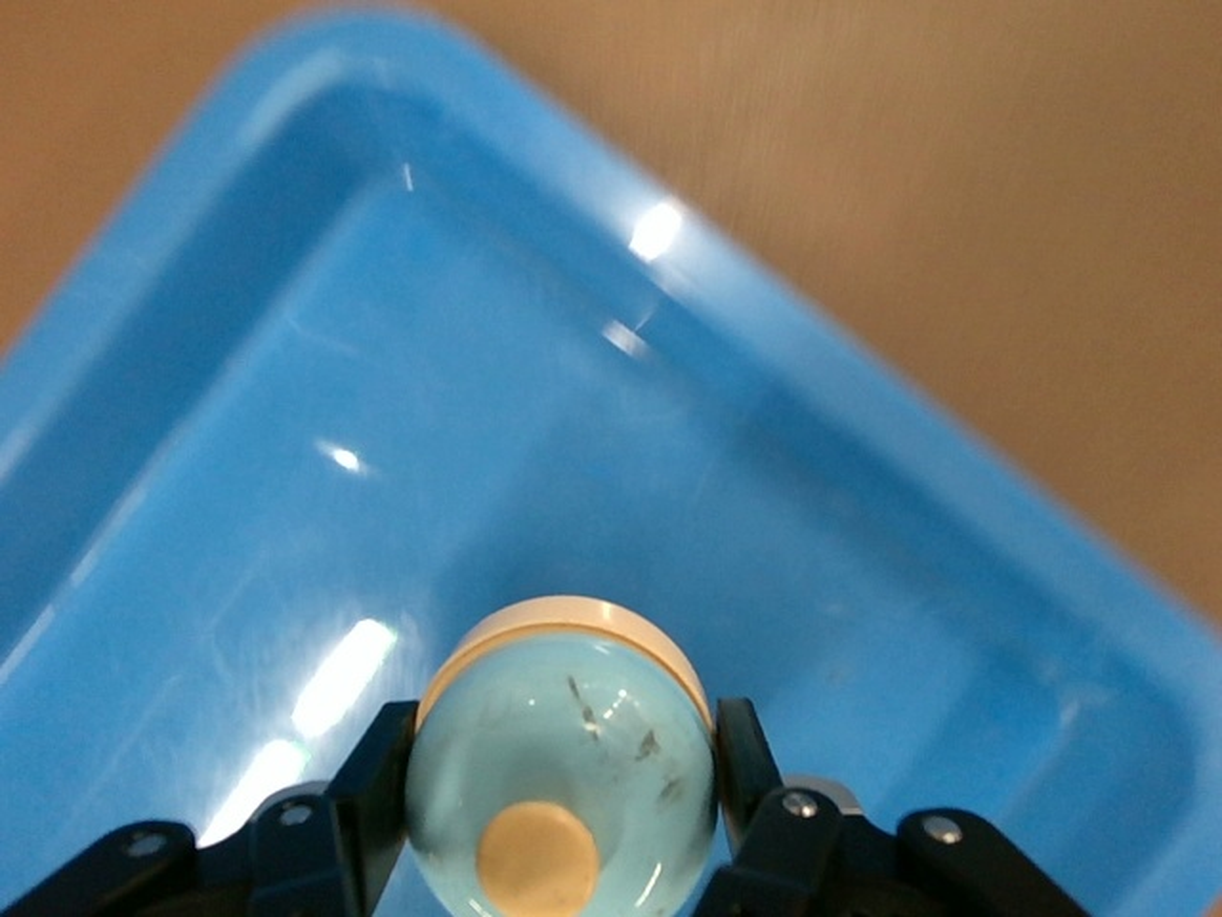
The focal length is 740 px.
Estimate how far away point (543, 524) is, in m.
0.18
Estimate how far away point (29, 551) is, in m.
0.17
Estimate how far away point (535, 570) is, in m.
0.18
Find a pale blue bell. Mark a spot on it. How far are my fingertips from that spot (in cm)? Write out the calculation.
Where the fingertips would meet: pixel (566, 730), depth: about 16.4 cm
Pale blue bell: pixel (568, 774), depth: about 12.3 cm
Forward = object depth - fingertip depth = 12.3 - 16.4 = -4.1 cm
Right of the fingertips: about 0.3 cm
Down from the fingertips: about -0.7 cm
Total distance = sqrt(forward^2 + right^2 + down^2) = sqrt((-4.1)^2 + 0.3^2 + (-0.7)^2) = 4.2 cm
